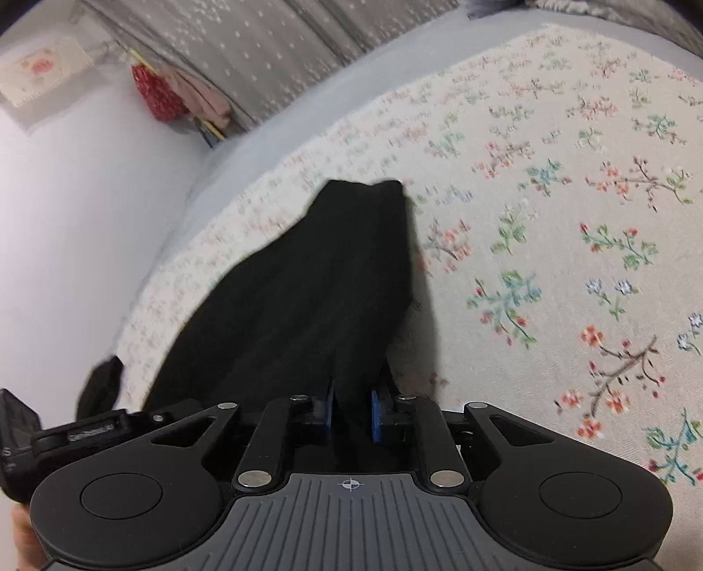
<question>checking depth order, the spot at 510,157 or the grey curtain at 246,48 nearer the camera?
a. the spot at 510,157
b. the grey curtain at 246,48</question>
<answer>a.</answer>
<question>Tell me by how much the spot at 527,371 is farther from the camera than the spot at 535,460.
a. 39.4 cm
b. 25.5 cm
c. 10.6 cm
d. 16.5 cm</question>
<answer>c.</answer>
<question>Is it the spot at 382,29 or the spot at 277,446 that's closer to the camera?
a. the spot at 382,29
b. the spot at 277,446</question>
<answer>b.</answer>
